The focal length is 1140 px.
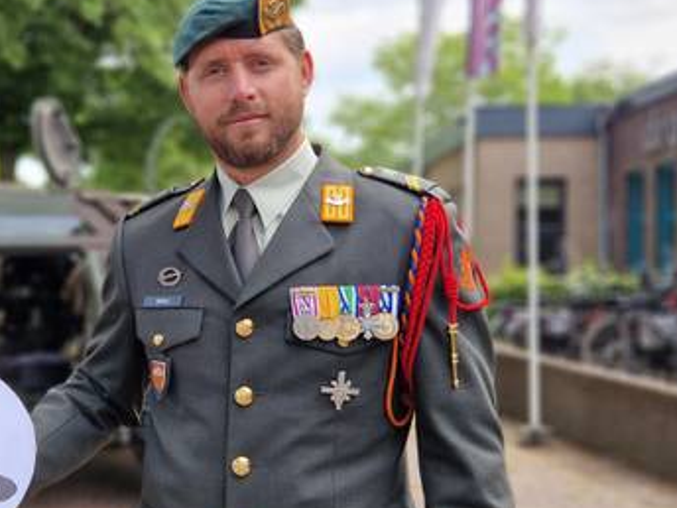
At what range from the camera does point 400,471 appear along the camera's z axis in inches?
78.6

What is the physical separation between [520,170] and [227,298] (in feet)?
84.2

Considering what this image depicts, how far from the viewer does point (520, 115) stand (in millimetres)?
26706

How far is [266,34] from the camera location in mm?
1862

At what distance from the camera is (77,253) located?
5996 millimetres

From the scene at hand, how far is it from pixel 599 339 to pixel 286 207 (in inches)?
472

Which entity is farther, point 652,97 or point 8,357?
point 652,97

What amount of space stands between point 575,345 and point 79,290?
27.3 feet

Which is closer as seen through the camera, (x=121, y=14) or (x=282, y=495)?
(x=282, y=495)

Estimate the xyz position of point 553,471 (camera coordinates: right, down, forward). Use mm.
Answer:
(1544, 1575, 8463)

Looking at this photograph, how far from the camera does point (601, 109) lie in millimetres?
25257

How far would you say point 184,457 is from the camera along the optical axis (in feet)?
6.34

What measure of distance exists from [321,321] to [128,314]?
1.36 feet

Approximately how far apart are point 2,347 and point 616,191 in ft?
64.3

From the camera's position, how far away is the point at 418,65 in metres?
15.2

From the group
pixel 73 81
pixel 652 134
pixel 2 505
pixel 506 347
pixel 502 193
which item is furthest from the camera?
pixel 502 193

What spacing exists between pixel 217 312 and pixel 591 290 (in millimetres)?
14601

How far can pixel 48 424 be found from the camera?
2.00 metres

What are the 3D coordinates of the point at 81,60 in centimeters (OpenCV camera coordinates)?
(-382, -289, 1670)

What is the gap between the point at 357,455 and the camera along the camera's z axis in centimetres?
193

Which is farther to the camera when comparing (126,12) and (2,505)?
(126,12)

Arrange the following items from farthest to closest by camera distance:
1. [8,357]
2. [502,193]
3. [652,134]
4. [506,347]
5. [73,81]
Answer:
1. [502,193]
2. [652,134]
3. [73,81]
4. [506,347]
5. [8,357]

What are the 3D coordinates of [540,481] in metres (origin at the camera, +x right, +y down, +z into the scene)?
(1.37, 1.56, 8.01)
